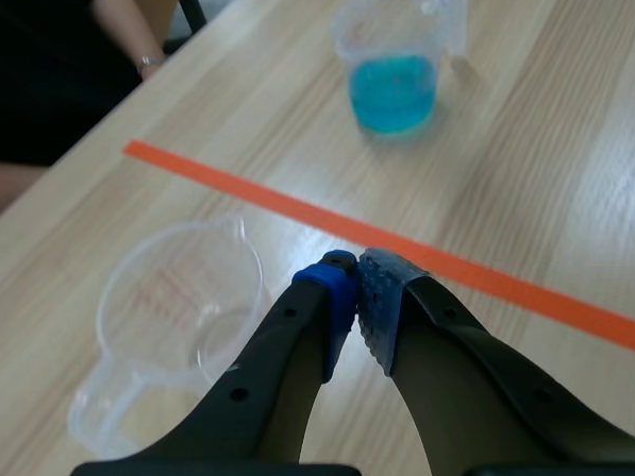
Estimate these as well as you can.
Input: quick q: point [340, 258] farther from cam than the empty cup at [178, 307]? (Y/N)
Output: N
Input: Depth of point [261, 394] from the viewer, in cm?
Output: 6.7
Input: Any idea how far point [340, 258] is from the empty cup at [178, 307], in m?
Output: 0.233
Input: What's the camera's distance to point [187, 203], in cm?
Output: 38.3
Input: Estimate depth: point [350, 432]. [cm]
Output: 24.7
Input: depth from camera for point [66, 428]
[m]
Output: 0.283
